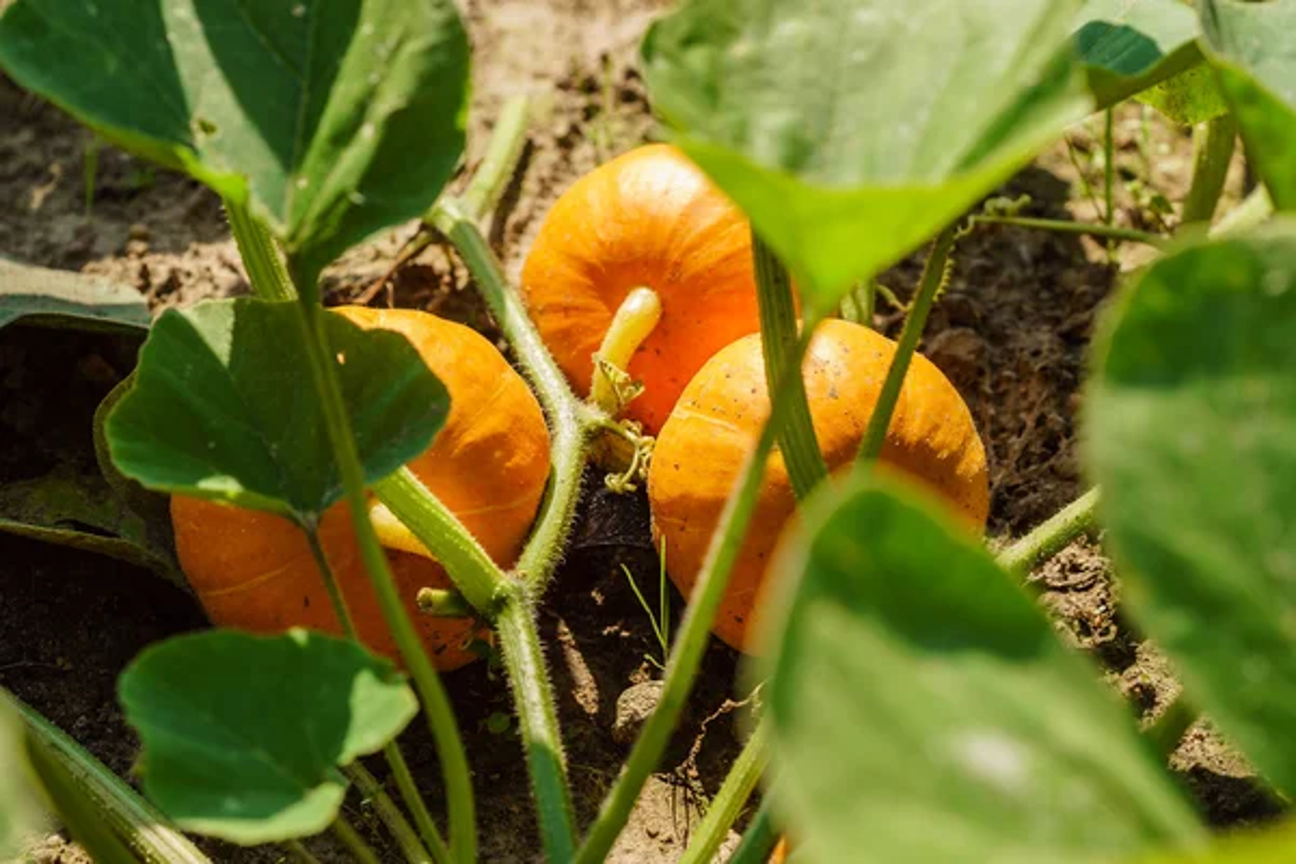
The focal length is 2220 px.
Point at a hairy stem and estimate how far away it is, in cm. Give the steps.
Pixel: (389, 590)
Opposite edges: (299, 305), (476, 854)
Size in the image = sqrt((476 - 299)^2 + (854 - 305)^2) = 577 px
Actual size: about 20.6 cm
Depth = focal length * actual size / size in the image = 2220 * 20.6 / 577 = 79.3 cm
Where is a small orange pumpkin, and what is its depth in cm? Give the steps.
Pixel: (452, 467)
Opposite edges: (214, 623), (534, 402)
Size in the image = sqrt((534 - 214)^2 + (623 - 402)^2) = 389 px
Actual size: about 17.3 cm
Depth = focal length * actual size / size in the image = 2220 * 17.3 / 389 = 98.7 cm
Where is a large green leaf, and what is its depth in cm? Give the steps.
Pixel: (266, 409)
Opposite edges: (111, 413), (448, 400)
Size in the image = sqrt((448 - 111)^2 + (413 - 400)^2) = 337 px
Actual size: about 12.8 cm
Depth = focal length * actual size / size in the image = 2220 * 12.8 / 337 = 84.3 cm
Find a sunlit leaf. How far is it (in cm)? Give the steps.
Pixel: (258, 729)
Opposite edges: (143, 741), (415, 709)
Size in the image = sqrt((415 - 143)^2 + (741 - 709)^2) = 274 px
Actual size: about 9.1 cm
Depth = focal length * actual size / size in the image = 2220 * 9.1 / 274 = 73.7 cm
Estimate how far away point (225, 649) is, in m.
0.745
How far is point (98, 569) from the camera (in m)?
1.061
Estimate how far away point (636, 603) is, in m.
1.083
